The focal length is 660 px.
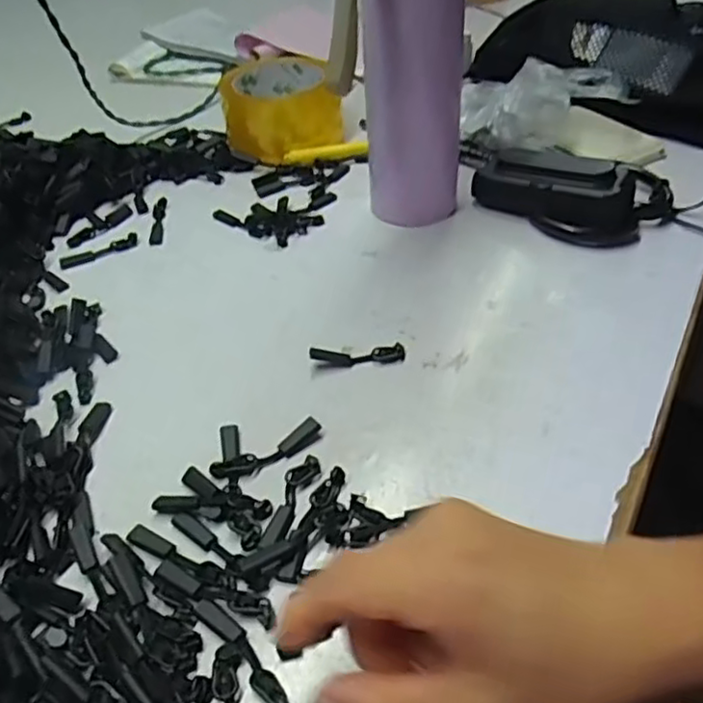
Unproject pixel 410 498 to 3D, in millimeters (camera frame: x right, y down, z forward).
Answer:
(28, 68, 305)

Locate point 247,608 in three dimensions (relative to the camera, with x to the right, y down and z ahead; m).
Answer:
(-0.042, 0.105, 0.268)

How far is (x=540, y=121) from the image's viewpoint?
1.716 ft

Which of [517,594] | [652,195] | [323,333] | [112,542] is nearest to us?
[517,594]

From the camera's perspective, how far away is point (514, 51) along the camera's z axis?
618 mm

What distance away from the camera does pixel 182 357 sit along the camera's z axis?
393 mm

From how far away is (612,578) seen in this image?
0.677 feet

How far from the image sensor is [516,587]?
185 millimetres

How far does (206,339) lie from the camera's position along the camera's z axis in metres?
0.404

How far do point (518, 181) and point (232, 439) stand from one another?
27.1 cm

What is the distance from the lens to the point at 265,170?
0.541 meters

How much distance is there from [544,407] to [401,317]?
0.344 ft

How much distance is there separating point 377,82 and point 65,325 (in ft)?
0.828

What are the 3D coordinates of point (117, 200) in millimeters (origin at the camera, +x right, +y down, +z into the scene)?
(-187, -120, 524)

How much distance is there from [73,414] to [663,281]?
1.192 feet

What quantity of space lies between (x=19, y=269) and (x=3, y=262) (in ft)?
0.035

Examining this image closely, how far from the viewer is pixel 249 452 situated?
0.333 m

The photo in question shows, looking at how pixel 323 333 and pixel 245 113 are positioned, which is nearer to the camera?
pixel 323 333

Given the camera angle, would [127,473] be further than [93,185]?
No

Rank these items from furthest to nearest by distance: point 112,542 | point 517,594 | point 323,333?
point 323,333 > point 112,542 > point 517,594

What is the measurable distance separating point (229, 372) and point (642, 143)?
38.3 cm

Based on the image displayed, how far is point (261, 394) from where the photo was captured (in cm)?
36.5

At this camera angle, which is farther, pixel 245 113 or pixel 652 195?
pixel 245 113
